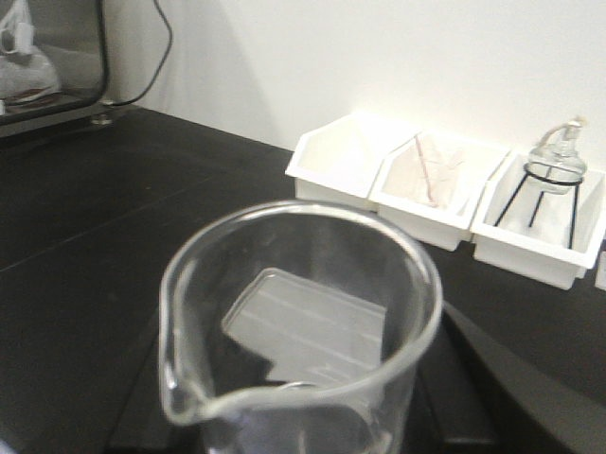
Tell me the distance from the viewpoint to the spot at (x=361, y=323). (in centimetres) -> 11.4 cm
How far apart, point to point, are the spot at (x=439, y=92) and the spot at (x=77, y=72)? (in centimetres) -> 78.3 cm
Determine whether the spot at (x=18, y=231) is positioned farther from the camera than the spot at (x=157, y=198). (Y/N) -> N
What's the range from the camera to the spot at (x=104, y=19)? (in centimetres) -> 104.4 cm
